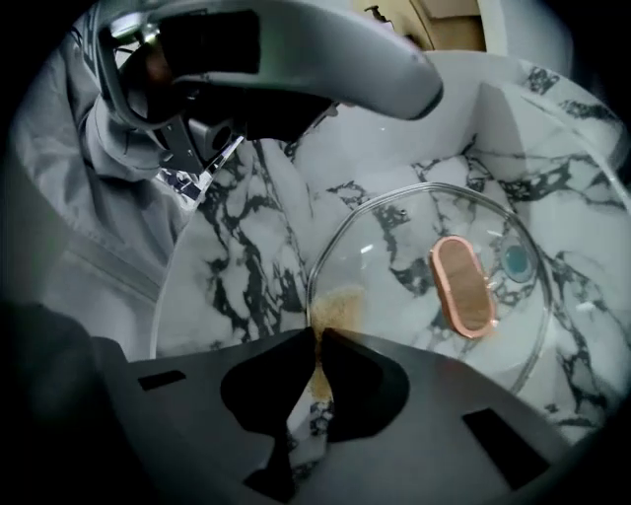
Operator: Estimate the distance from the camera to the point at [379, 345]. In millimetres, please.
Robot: Approximately 71 mm
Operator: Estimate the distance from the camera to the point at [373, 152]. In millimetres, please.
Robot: Approximately 204 mm
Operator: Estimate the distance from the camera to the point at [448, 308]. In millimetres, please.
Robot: Approximately 76 mm
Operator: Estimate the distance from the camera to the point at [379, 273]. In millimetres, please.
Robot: Approximately 174 mm
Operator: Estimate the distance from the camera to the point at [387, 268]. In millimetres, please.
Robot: Approximately 171 mm
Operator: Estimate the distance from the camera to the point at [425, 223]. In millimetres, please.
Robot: Approximately 168 mm
